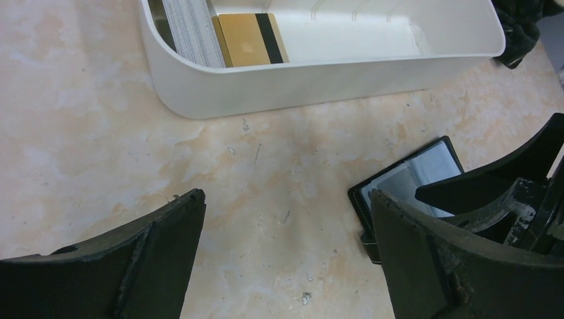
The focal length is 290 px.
Right now, the gold card near (245, 40) is 163 millimeters from the gripper tips.
To bring the tool in line with the tray near (332, 77), nudge it right.
The along-axis distance from the fingertips to the tray near (332, 77) works out to 100 millimeters.
